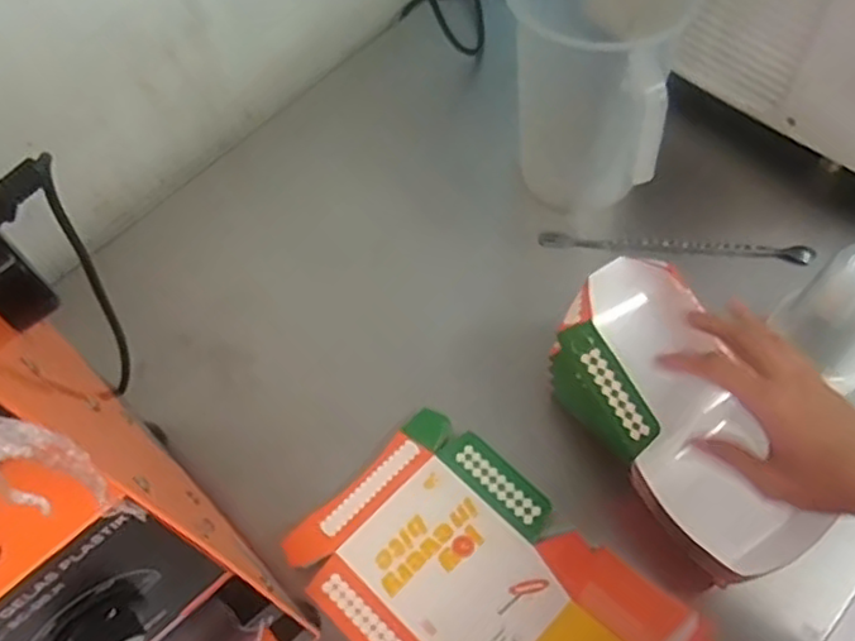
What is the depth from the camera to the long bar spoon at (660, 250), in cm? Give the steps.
Edges: (538, 241), (817, 257)
True size across the view ~ 26.2 cm
Size in the image = sqrt((817 - 538)**2 + (257 - 241)**2) = 279 px
Focal length ~ 790 px
Distance from the camera = focal length * true size / size in the image = 790 * 26.2 / 279 = 74.2 cm
